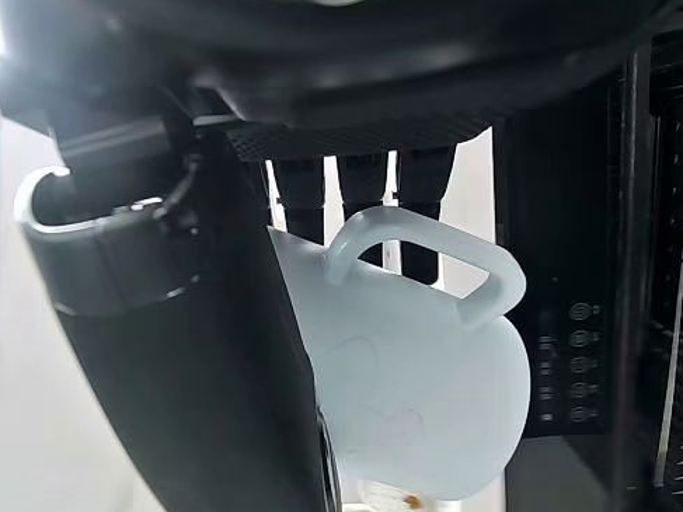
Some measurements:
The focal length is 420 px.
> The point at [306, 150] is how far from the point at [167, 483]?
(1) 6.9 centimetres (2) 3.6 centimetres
1
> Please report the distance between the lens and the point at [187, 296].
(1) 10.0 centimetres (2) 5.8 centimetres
2
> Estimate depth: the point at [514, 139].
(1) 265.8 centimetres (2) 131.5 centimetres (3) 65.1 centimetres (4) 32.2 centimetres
4
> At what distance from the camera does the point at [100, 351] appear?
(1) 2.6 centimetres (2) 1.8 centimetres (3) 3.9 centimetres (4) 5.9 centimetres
4
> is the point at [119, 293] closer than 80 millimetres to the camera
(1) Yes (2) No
1
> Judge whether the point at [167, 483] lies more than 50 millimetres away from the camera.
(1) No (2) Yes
2
